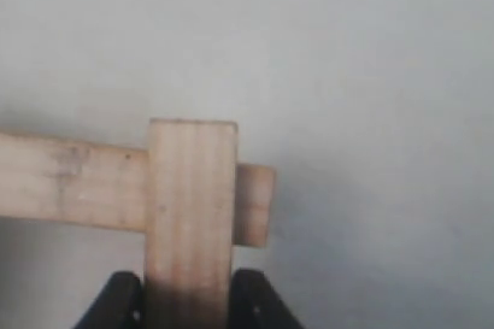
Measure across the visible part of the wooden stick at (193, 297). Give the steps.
Actual size ≈ 1.4 cm
Opposite edges: (146, 296), (226, 299)
Size in the image = √((226 - 146)² + (299 - 296)²) = 80 px
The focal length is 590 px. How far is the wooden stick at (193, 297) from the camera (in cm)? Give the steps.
Depth = focal length × actual size / size in the image = 590 × 1.4 / 80 = 10.3 cm
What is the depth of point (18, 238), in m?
0.166
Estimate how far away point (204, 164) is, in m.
0.104
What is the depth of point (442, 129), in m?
0.184
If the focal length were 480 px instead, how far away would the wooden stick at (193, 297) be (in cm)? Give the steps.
Depth = focal length × actual size / size in the image = 480 × 1.4 / 80 = 8.4 cm
